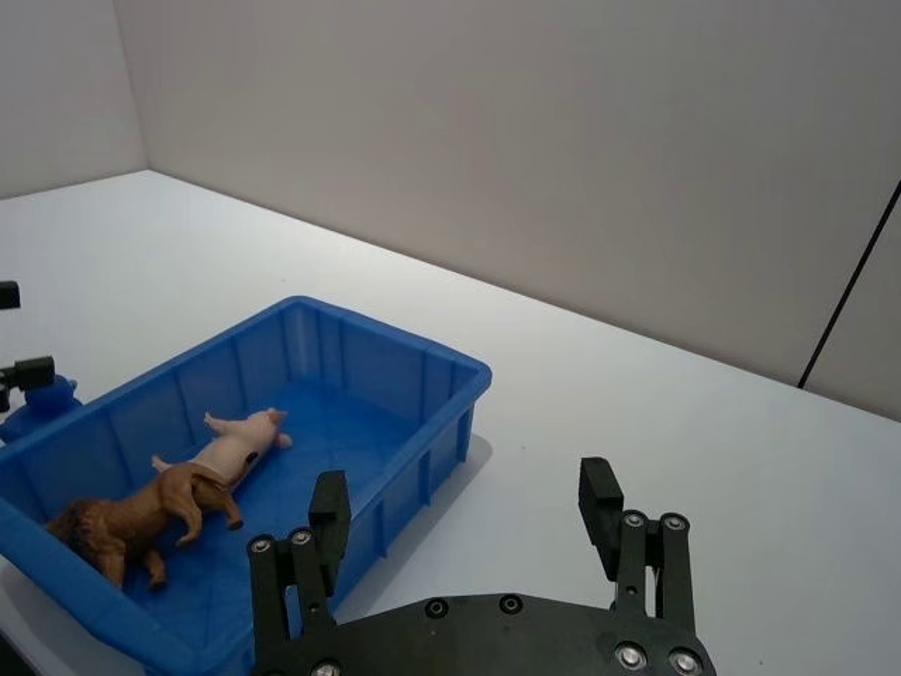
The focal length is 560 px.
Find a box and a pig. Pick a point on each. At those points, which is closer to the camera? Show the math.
Box: pixel (382, 354), depth ≈ 40.8 cm
Pig: pixel (232, 448), depth ≈ 34.8 cm
Comparison: 34.8 < 40.8
Closer to the camera: pig
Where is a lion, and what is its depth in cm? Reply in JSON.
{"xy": [142, 514], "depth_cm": 29.5}
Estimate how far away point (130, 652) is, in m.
0.205
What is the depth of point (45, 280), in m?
0.580
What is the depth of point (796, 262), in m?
0.461
